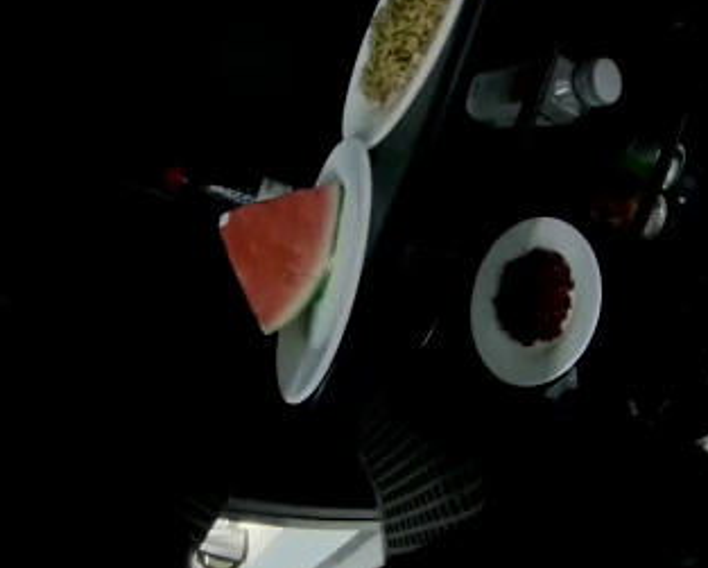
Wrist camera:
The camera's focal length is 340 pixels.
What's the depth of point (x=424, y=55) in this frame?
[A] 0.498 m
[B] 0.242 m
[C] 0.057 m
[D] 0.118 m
D
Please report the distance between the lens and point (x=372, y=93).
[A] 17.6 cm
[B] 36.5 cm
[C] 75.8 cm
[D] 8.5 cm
A
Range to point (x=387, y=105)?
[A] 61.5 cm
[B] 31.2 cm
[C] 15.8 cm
C
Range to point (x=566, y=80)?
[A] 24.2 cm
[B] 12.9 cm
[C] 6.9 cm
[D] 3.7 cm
A
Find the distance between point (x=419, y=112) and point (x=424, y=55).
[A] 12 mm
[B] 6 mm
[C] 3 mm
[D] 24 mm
D
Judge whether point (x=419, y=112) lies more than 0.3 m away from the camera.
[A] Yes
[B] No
B
